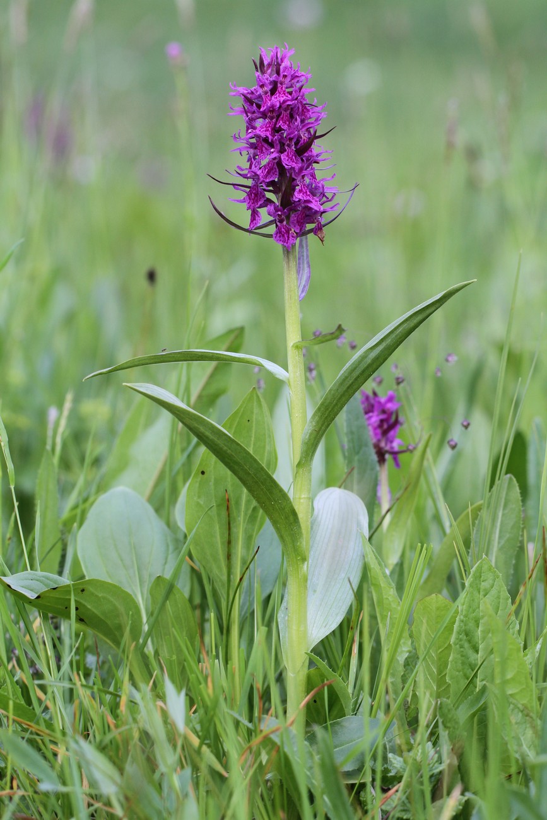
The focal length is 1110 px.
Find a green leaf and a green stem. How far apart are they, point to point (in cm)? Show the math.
Green leaf: pixel (238, 497), depth ≈ 39.1 cm
Green stem: pixel (299, 499), depth ≈ 35.0 cm
Offset across the image ≈ 2.1 cm
Depth offset = 39.1 - 35.0 = 4.1 cm
Straight-line distance = sqrt(offset across the image^2 + depth offset^2) = sqrt(2.1^2 + 4.1^2) = 4.6 cm
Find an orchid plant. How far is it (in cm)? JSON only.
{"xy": [294, 217], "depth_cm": 34.4}
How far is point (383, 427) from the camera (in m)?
0.438
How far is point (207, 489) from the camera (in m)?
0.388
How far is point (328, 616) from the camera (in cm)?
35.2
